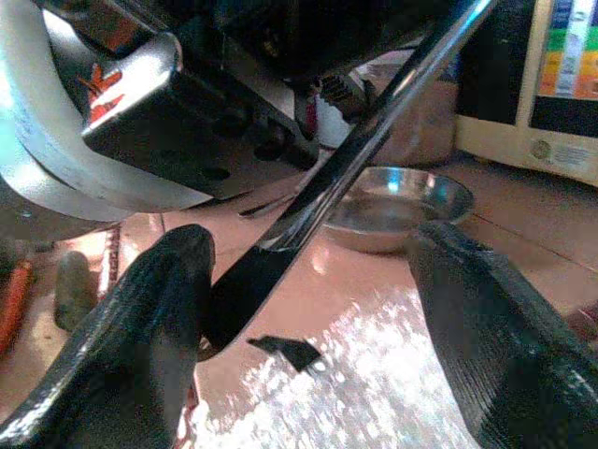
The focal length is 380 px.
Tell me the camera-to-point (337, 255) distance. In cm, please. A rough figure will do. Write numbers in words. thirty-two centimetres
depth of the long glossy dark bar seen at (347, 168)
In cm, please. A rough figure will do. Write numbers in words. nine centimetres
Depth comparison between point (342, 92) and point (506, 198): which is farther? point (506, 198)
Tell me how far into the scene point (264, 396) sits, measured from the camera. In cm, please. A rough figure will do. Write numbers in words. nineteen centimetres
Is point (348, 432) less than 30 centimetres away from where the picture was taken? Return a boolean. true
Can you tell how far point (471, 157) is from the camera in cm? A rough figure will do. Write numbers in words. fifty centimetres
